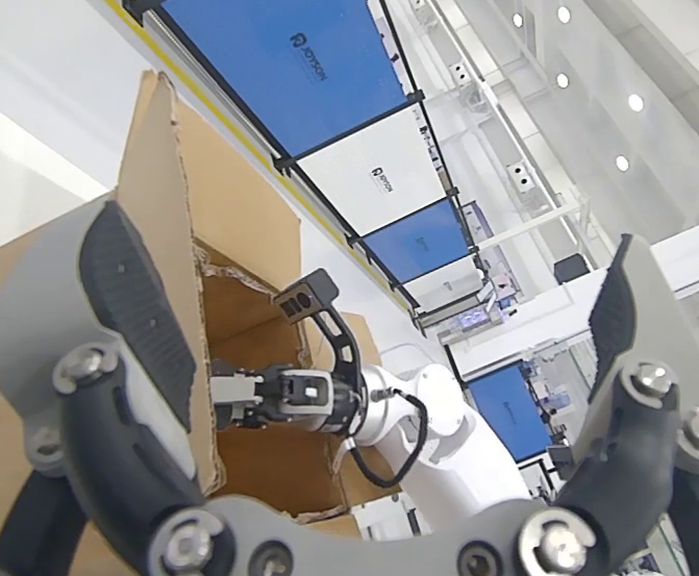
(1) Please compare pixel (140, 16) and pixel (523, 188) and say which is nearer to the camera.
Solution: pixel (140, 16)
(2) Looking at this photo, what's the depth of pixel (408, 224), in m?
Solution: approximately 4.62 m
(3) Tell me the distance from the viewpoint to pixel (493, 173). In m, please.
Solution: approximately 9.22 m
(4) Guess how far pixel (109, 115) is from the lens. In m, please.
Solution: approximately 1.82 m
